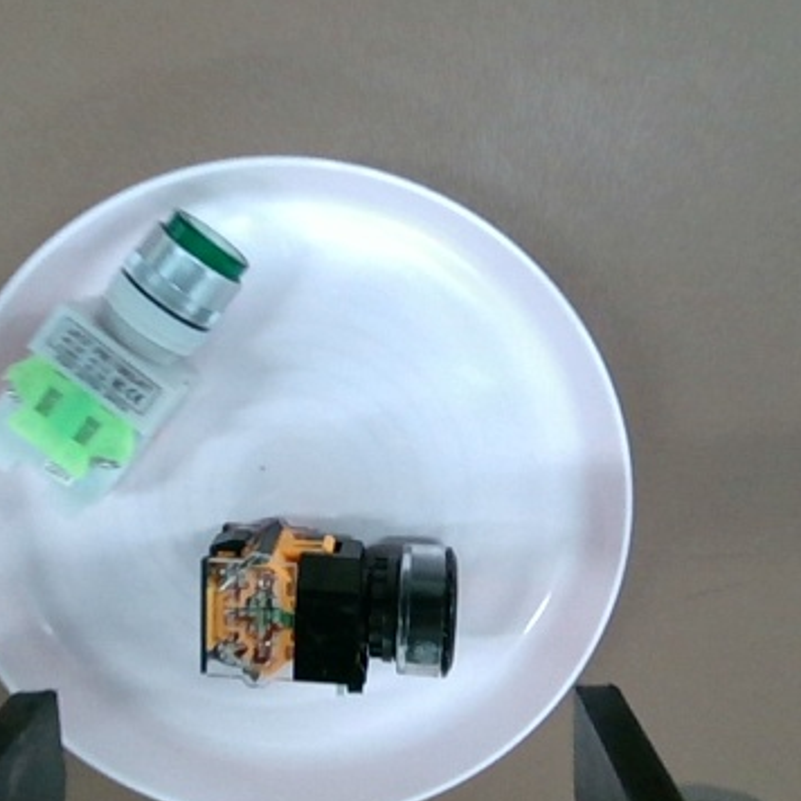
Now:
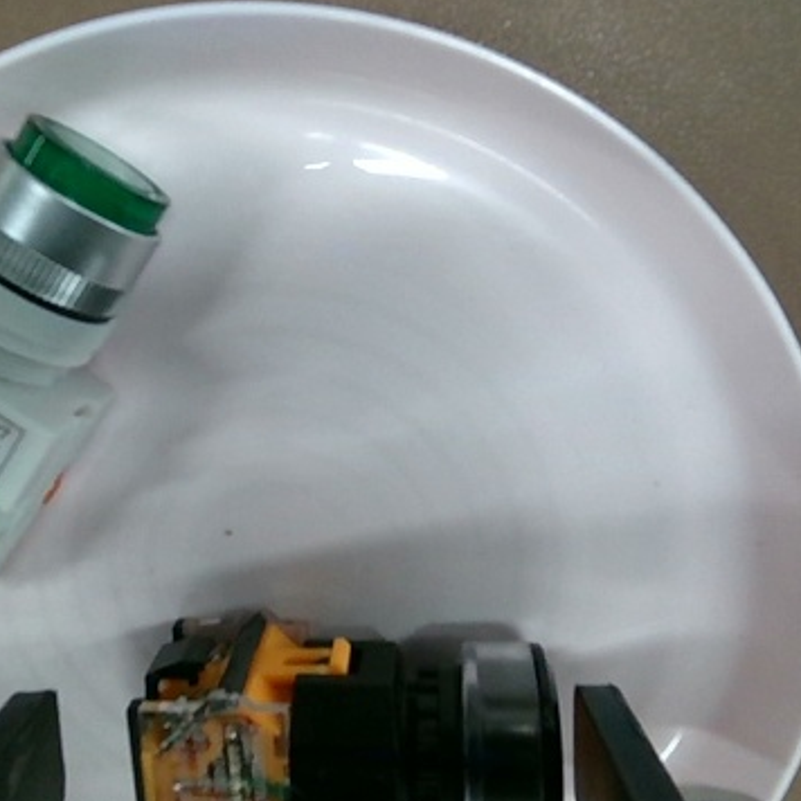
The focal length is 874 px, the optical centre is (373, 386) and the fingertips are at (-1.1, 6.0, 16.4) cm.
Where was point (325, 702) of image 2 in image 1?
[319, 564]
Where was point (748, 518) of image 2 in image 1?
[583, 479]
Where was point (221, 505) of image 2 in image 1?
[260, 450]
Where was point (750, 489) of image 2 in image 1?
[585, 461]
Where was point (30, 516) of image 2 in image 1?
[146, 446]
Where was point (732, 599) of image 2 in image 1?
[572, 529]
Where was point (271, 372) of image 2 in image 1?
[296, 369]
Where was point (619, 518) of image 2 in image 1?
[506, 474]
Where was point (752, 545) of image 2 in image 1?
[585, 496]
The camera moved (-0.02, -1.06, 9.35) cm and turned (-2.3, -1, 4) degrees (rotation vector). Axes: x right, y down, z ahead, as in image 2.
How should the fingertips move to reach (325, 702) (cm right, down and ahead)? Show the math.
In image 1: (319, 564)
Lens distortion: small
With the camera's turn undone = (319, 564) rotated by (2.3, 1, -4) degrees = (346, 530)
Disparity in y = 530 - 702 = -172 px
Pixels from centre = 530 - 386 = 144 px
Depth = (focal length * move down - pixels from centre * move ahead) / disparity = (874 * (-1.06) - 144 * 9.35) / (-172) = (-926.44 - 1346.4) / (-172) = -2272.84 / (-172) = 13.2 cm
Right of the camera = (x - centre x) * depth / focal length = (325 - 373) * 13.2 / 874 = -0.7 cm
Down from the camera = (y - centre y) * depth / focal length = (702 - 386) * 13.2 / 874 = 4.8 cm
From the fingertips = (right, down, depth) - fingertips = (-0.7, 4.8, 13.2) - (-1.1, 6.0, 16.4) = (0.4, -1.2, -3.2) cm
Between the fingers? maybe
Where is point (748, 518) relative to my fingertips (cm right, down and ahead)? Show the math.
In image 1: (583, 479)
Lens distortion: small
With the camera's turn undone = (583, 479) rotated by (2.3, 1, -4) degrees = (603, 429)
Disparity in x = 603 - 748 = -145 px
Pixels from centre = 603 - 373 = 230 px
Depth = (focal length * move right - pixels from centre * move ahead) / disparity = (874 * (-0.02) - 230 * 9.35) / (-145) = (-17.48 - 2150.5) / (-145) = -2167.98 / (-145) = 15.0 cm
Right of the camera = (x - centre x) * depth / focal length = (748 - 373) * 15.0 / 874 = 6.4 cm
Down from the camera = (y - centre y) * depth / focal length = (518 - 386) * 15.0 / 874 = 2.3 cm
From the fingertips = (right, down, depth) - fingertips = (6.4, 2.3, 15.0) - (-1.1, 6.0, 16.4) = (7.5, -3.7, -1.4) cm
Between the fingers? no
